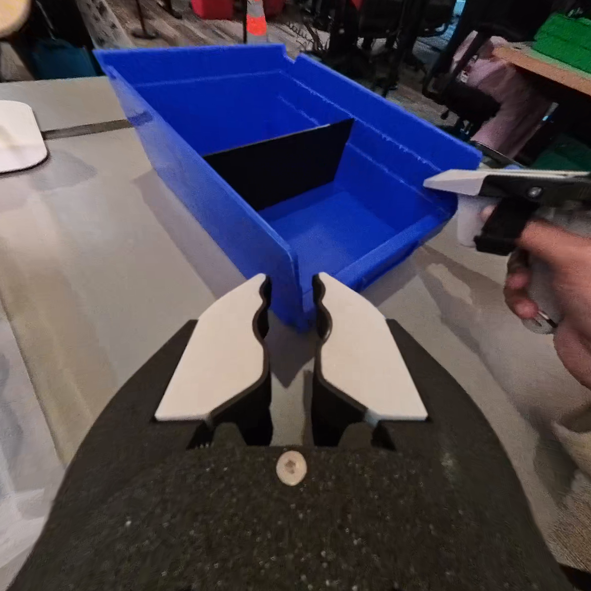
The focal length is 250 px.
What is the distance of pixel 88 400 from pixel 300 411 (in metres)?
0.141

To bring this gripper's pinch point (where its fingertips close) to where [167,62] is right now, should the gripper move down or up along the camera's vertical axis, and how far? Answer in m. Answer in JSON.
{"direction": "up", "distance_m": 0.223}

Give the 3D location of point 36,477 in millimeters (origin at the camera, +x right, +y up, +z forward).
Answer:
(-145, -102, 139)

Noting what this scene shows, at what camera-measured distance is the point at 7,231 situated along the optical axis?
0.738ft

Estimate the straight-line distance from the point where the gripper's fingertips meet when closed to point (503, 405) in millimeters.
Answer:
204

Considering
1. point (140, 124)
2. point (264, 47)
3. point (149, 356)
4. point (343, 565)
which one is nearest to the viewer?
point (343, 565)

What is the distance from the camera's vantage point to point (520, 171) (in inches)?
7.46

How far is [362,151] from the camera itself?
28.4 centimetres

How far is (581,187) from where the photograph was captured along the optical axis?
14.2 cm

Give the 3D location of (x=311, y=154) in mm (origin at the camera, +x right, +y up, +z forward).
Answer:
(17, 154, 271)

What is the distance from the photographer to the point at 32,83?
0.372 metres

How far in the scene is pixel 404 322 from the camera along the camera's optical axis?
0.756 feet

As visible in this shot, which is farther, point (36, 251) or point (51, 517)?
point (36, 251)

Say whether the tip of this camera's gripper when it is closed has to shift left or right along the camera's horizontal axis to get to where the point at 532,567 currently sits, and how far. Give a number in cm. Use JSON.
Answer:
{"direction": "right", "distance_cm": 4.0}

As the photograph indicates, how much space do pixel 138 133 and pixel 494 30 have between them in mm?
1791

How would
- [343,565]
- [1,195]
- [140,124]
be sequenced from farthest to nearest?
1. [1,195]
2. [140,124]
3. [343,565]

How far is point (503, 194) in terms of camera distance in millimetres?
177

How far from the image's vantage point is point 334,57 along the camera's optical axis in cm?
252.6

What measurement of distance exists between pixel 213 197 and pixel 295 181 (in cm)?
14.7

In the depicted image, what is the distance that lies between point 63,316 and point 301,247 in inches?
8.20

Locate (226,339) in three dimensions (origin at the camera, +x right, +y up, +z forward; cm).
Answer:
(-2.4, -1.5, 8.5)

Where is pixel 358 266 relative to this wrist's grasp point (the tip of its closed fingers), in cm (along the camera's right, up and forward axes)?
(4.9, 1.2, 4.7)

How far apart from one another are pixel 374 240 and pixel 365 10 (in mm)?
2719

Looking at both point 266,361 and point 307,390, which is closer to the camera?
point 266,361

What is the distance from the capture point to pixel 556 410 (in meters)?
0.204

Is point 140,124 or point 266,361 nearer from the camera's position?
point 266,361

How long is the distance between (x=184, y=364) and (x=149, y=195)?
10.69 inches
